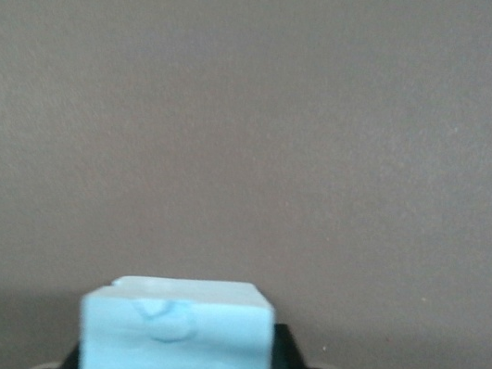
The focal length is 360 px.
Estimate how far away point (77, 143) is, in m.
0.172
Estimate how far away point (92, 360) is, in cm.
11.8
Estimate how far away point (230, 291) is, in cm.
15.7
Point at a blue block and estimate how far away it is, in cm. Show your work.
Location: (176, 351)
Endpoints: (81, 356), (270, 362)
Size in pixels = √((270 - 81)² + (362 - 356)²) = 189 px
Real size ≈ 6.5 cm
Depth = focal length · real size / size in pixels = 360 · 6.5 / 189 = 12.4 cm
